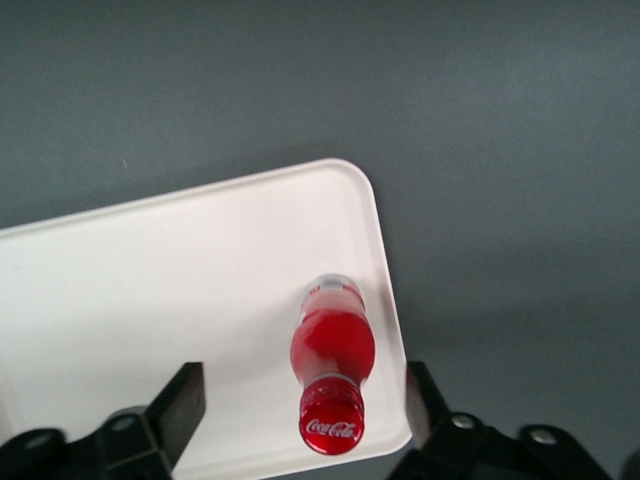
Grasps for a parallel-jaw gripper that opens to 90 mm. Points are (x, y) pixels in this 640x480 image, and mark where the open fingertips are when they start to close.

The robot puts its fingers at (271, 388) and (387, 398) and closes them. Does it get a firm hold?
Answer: Yes

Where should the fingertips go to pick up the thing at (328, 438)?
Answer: [[286, 325], [398, 423]]

